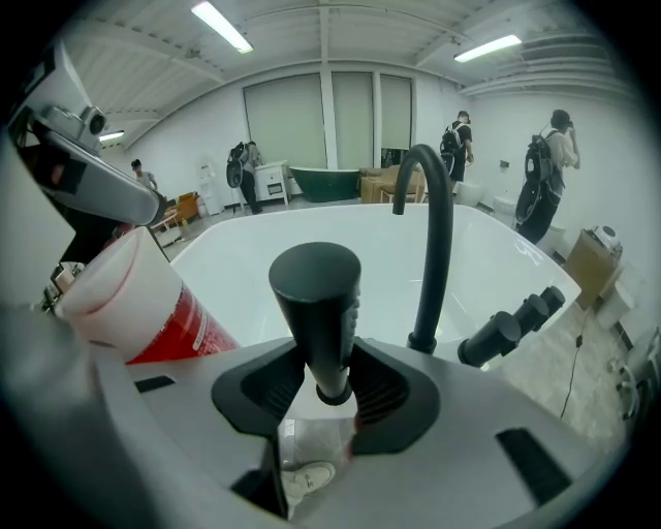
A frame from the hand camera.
what depth is the faucet at
Measure in metres. Leave out the unit. Answer "unknown" if you can't see it.
0.13
